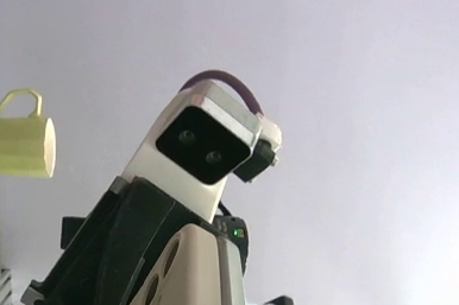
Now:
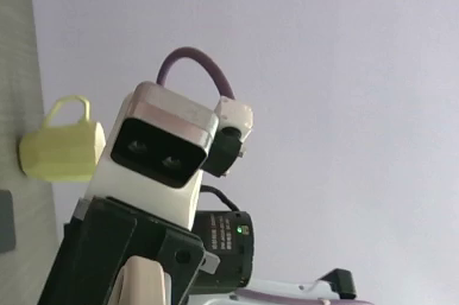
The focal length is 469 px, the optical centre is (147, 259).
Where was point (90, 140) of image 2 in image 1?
[41, 135]
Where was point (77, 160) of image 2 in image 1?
[26, 155]
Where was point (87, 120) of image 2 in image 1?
[38, 115]
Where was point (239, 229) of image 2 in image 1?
moved
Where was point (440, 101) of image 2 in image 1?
[374, 132]
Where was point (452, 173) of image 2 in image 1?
[381, 200]
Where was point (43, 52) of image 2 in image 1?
out of view
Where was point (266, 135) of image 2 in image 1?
hidden
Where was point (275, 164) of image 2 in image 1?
hidden
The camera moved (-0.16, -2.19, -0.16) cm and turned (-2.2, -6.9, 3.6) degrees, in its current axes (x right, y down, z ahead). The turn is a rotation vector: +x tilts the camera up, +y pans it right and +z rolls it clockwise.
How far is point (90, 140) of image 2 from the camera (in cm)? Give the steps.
In image 1: (41, 135)
Lens distortion: small
Without the rotation = (41, 135) rotated by (2.2, 6.9, -3.6) degrees = (90, 123)
Parallax in y = 123 − 140 = -17 px
Pixels from centre = 123 − 259 = -136 px
Depth = (focal length × move down − pixels from centre × move ahead) ÷ parallax = (469 × (-2.19) − (-136) × (-0.16)) ÷ (-17) = (-1027.11 − 21.76) ÷ (-17) = -1048.87 ÷ (-17) = 61.7 cm
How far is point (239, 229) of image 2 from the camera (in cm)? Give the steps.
In image 1: it moved, so can't triangulate
Estimated depth ≈ 32.1 cm
